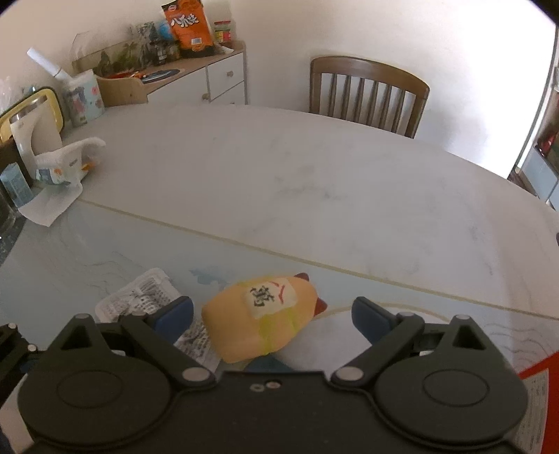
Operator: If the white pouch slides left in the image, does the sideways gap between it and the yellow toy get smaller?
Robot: no
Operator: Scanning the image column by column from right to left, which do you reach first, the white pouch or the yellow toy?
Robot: the yellow toy
